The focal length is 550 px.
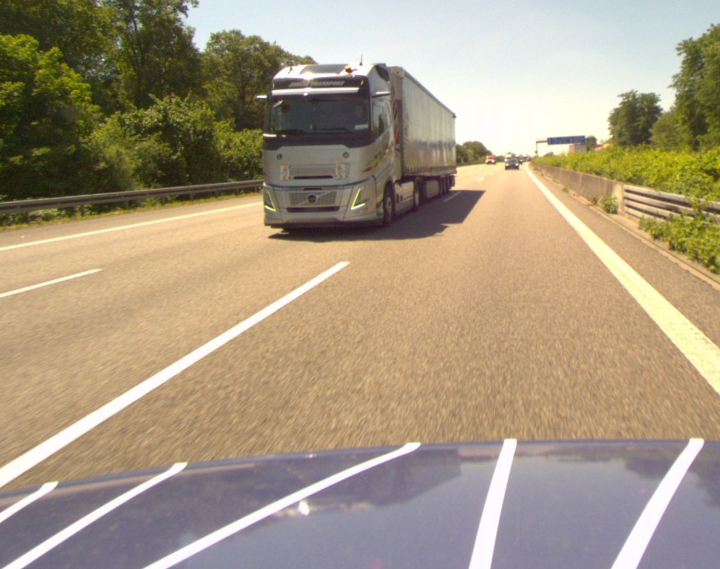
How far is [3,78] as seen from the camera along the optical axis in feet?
78.2

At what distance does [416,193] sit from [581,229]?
613 cm

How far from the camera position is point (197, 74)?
6351 centimetres

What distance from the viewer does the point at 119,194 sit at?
1031 inches

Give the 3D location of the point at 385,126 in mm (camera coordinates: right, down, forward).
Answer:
(591, -3618, 12674)

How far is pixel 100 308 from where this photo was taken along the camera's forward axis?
789 centimetres

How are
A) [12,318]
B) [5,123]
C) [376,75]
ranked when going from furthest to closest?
[5,123], [376,75], [12,318]

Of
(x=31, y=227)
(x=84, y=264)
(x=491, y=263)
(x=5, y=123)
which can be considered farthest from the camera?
(x=5, y=123)

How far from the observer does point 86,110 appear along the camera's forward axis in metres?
25.8

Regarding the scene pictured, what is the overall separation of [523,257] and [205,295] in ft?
15.2

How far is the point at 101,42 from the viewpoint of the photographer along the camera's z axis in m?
71.0

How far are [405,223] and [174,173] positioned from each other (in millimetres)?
19268

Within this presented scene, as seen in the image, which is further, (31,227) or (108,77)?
(108,77)

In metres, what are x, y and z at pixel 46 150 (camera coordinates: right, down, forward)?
(-10.92, -5.09, 23.20)

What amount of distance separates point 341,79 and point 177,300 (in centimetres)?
617

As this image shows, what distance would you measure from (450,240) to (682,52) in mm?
73175

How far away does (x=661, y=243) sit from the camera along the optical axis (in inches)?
343

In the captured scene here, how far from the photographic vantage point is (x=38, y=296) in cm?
890

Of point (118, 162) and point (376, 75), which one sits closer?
point (376, 75)

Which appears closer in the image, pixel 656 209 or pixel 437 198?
pixel 656 209

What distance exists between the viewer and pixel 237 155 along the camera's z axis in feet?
117

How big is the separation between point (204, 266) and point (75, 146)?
59.9 feet

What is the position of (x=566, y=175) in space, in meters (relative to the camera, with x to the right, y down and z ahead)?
(11.16, -5.65, 28.08)
